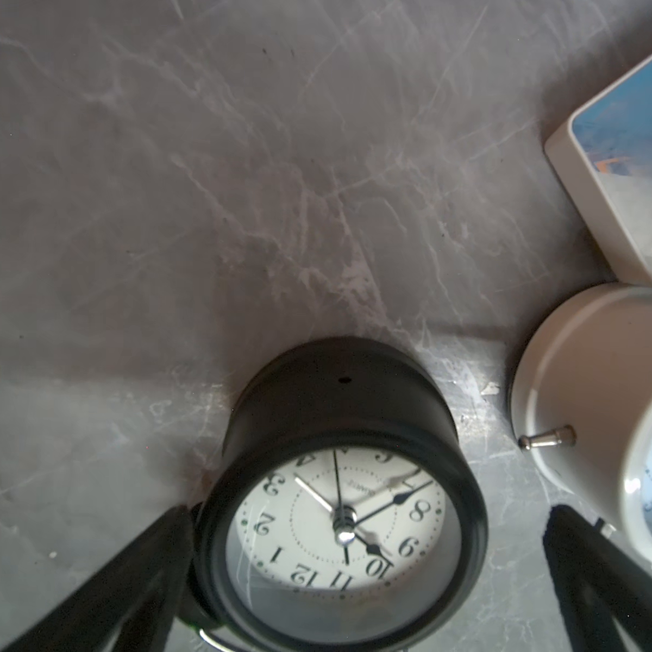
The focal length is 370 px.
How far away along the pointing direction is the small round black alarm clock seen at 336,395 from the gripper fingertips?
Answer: Around 2.0 cm forward.
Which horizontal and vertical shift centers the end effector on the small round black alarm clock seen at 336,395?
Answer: Shift it 1.1 cm left and 2.5 cm up.
